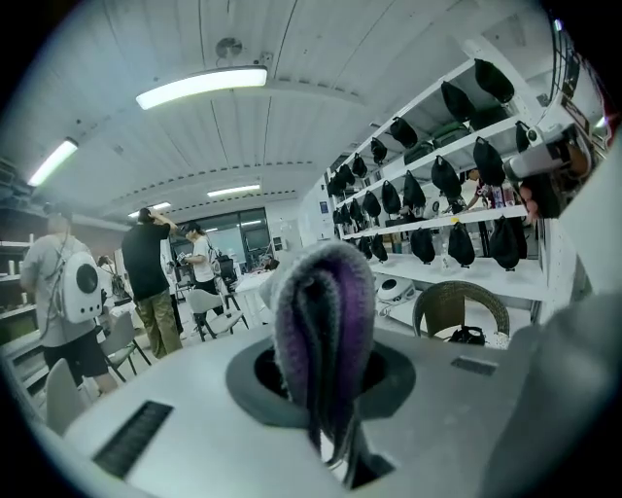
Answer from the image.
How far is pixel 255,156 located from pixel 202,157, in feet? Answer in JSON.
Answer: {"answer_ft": 3.3}
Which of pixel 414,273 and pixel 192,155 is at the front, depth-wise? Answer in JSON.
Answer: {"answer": "pixel 414,273"}
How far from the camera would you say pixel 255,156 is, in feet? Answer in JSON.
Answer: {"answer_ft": 8.3}
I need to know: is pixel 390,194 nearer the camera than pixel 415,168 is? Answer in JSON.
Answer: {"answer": false}
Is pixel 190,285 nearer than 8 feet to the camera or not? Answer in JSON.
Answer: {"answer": false}
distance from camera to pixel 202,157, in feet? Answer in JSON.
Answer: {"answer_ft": 6.6}
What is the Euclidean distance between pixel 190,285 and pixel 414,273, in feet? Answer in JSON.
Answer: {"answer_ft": 17.8}
